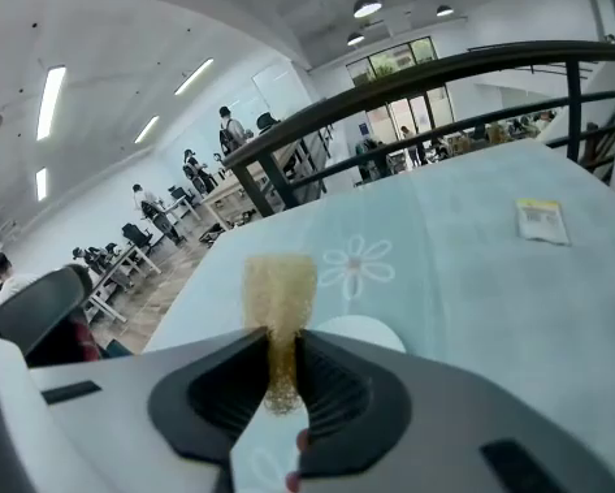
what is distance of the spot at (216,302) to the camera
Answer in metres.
0.46 m
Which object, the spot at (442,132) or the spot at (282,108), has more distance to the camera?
the spot at (282,108)
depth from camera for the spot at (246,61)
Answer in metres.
3.24 m
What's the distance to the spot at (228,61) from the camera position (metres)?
3.11 m
